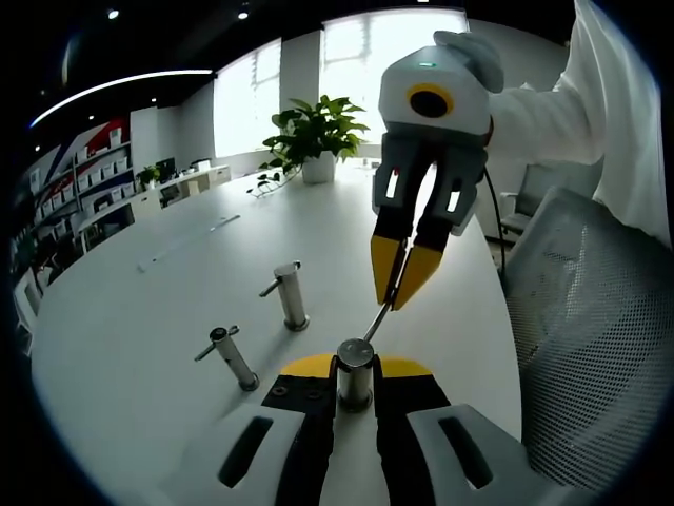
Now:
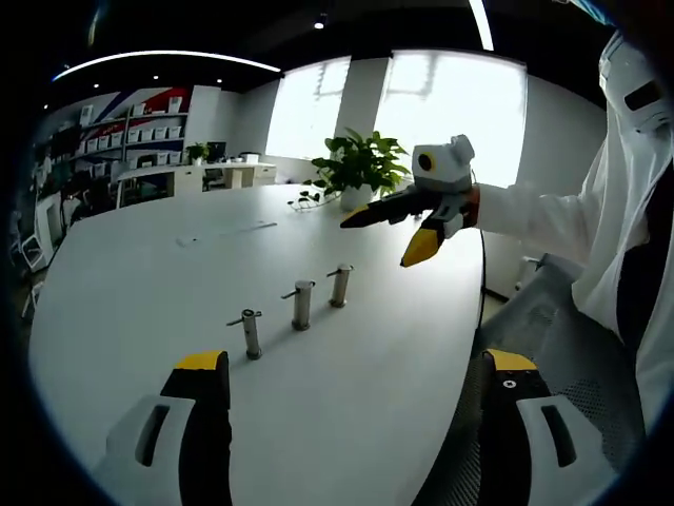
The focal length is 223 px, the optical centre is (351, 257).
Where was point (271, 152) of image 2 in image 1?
[220, 154]
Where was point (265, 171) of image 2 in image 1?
[220, 173]
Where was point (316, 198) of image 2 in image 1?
[276, 178]
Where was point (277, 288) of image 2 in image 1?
[252, 286]
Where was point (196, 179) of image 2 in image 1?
[153, 203]
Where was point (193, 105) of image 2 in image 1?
[133, 132]
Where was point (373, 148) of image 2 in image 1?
[324, 113]
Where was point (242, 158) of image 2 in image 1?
[194, 168]
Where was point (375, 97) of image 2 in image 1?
[314, 71]
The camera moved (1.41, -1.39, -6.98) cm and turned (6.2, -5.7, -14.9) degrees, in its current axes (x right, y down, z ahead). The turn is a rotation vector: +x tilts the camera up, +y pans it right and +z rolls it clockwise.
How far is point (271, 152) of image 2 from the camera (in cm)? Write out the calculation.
Same point in image 1: (220, 154)
Lens distortion: too large to triangulate
Depth ≈ 363.2 cm
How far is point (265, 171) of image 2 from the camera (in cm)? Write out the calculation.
Same point in image 1: (220, 173)
Lens distortion: too large to triangulate
Depth ≈ 288.4 cm
